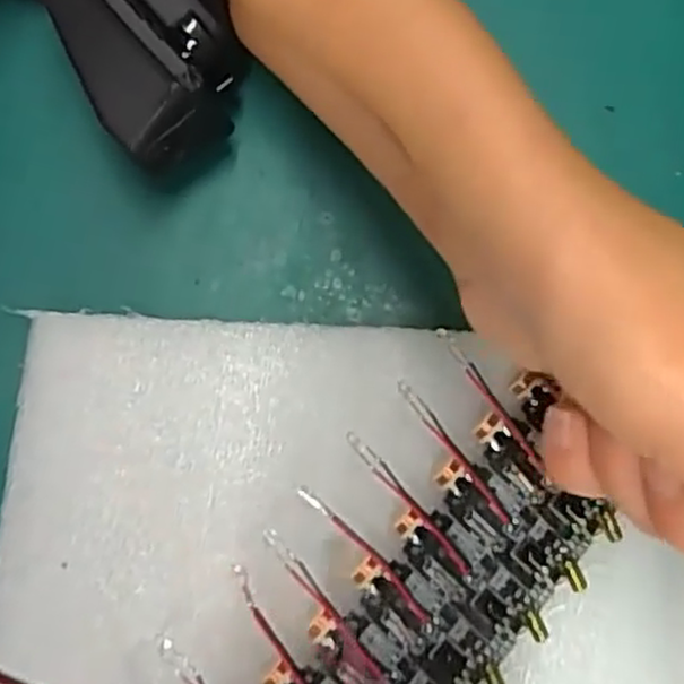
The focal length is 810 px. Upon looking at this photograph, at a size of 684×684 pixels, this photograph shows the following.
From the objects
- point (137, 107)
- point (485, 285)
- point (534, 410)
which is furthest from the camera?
point (534, 410)

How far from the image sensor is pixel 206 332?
0.758 ft

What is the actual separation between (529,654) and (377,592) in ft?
0.140

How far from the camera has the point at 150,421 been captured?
22.7cm

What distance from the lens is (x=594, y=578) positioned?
22.3 cm

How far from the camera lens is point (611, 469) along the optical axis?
0.577 ft

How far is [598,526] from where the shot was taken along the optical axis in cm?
22.3

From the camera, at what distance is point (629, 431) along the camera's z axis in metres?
0.152

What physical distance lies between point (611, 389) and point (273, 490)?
106 millimetres

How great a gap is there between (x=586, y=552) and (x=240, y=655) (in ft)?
0.299

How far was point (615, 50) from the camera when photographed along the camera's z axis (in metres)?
0.286

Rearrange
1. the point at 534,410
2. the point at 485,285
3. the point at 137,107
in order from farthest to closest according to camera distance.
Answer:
the point at 534,410 > the point at 137,107 > the point at 485,285

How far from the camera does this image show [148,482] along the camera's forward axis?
22.6cm

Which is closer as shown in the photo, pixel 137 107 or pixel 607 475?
pixel 607 475

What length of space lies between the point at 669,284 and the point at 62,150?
7.14 inches

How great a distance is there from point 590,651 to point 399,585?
0.174 ft

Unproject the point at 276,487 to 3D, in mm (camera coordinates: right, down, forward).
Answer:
(-16, 36, 225)

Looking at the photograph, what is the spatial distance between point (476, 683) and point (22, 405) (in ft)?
0.447

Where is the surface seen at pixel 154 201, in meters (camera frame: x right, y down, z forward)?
(-0.055, -0.043, 0.244)

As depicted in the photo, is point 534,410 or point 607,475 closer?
point 607,475

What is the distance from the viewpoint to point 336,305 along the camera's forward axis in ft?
0.792

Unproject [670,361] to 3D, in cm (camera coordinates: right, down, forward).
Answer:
(5.8, 0.3, 14.2)
